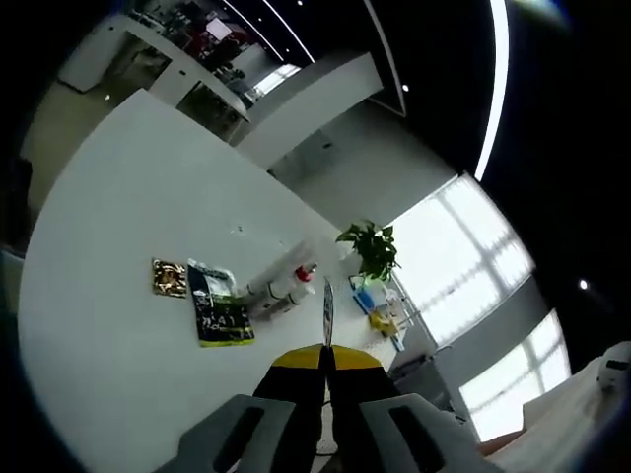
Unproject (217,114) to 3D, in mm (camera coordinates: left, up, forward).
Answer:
(1925, 2405, 2783)

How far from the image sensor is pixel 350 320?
796mm

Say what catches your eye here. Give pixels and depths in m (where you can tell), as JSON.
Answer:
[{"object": "small gold sachet", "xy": [170, 278], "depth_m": 0.254}, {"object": "thin flat packet", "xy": [327, 307]}, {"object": "green-black sachet", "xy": [222, 315], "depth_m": 0.307}, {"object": "potted plant", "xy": [370, 245], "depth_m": 1.174}, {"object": "round white table", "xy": [107, 207]}]

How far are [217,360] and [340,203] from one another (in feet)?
9.148

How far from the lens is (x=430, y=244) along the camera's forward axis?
7.863 feet

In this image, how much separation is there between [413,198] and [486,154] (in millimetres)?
1188

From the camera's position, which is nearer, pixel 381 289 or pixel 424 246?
pixel 381 289

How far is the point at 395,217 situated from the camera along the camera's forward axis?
101.78 inches

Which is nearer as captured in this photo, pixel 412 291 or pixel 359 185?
pixel 412 291

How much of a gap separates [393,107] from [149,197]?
3623mm

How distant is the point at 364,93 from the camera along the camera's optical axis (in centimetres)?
227.0

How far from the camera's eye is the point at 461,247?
2218mm

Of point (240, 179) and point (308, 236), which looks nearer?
point (240, 179)

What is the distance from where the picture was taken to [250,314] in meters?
0.363

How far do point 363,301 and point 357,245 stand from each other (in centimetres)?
35.4

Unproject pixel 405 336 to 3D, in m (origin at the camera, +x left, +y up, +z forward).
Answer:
(-0.973, -1.053, 2.227)

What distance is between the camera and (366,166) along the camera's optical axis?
284.5 centimetres

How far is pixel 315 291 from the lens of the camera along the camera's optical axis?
2.288 feet
